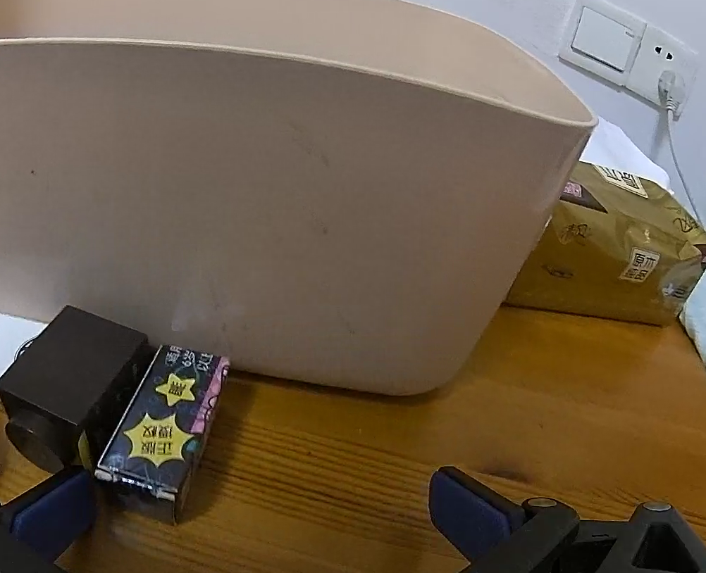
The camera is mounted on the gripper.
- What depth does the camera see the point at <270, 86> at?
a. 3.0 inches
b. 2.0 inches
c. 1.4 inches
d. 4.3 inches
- d.
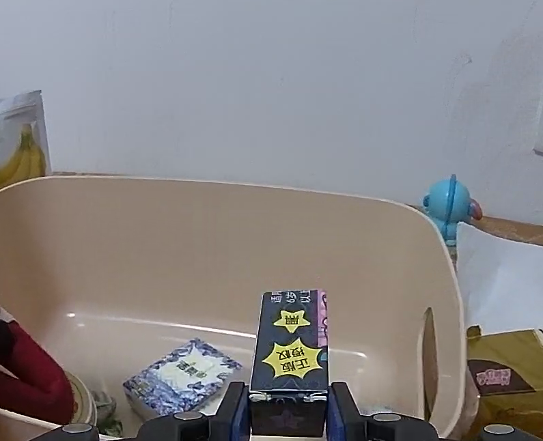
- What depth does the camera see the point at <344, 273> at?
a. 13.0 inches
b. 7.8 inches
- a.
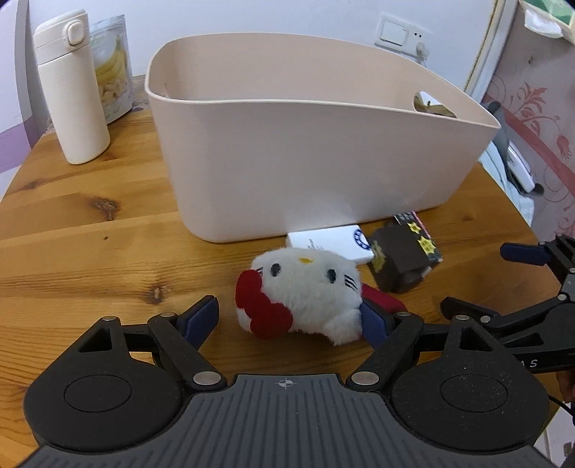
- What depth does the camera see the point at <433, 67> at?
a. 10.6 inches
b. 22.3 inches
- b.
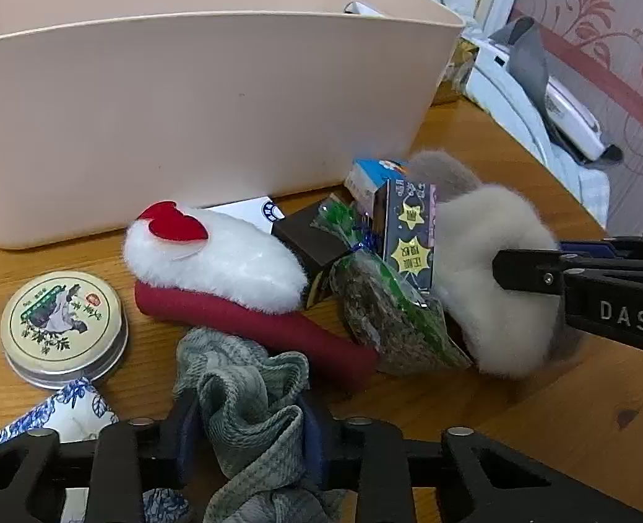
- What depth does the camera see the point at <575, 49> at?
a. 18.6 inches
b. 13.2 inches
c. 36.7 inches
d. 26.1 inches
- d.
